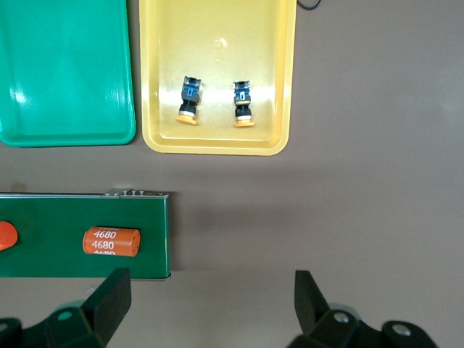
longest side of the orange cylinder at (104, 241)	0.091 m
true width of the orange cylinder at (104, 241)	0.046 m
